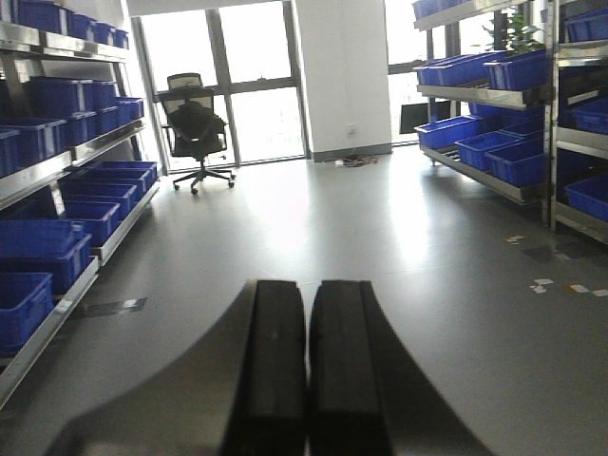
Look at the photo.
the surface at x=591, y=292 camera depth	1956 mm.
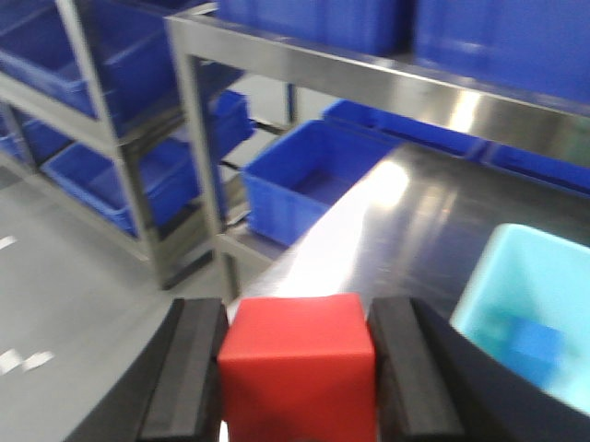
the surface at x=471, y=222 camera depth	524 mm.
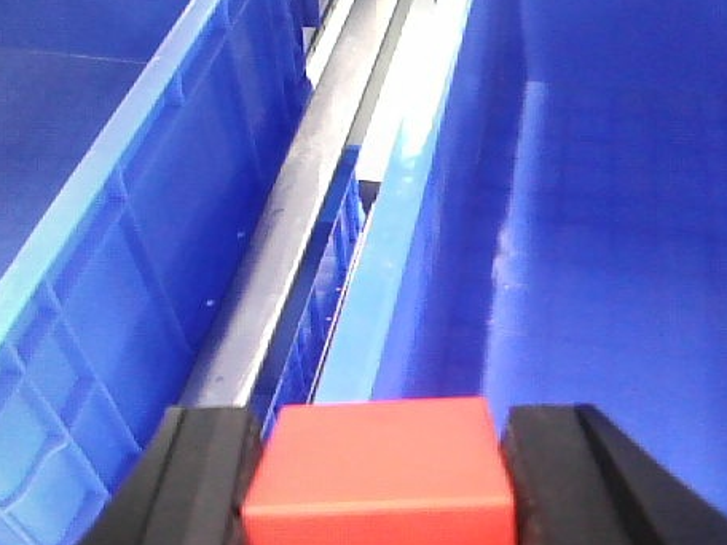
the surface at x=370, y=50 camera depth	652 mm.
